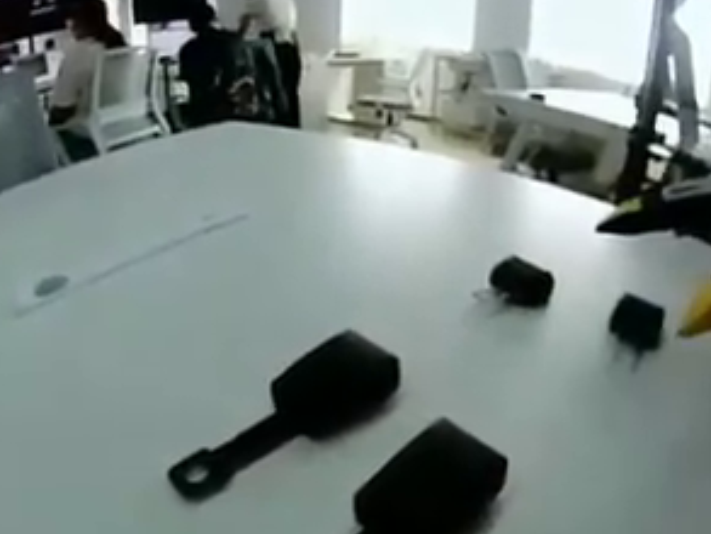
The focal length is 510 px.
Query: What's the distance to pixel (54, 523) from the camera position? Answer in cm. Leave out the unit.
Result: 22.0
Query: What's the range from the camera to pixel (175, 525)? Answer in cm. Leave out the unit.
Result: 22.9
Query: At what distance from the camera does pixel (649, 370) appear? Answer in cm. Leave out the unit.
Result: 36.0
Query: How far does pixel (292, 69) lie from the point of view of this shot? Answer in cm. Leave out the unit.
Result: 367.3
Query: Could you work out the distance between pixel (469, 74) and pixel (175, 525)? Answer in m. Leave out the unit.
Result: 4.740
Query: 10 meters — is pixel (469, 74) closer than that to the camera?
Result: Yes
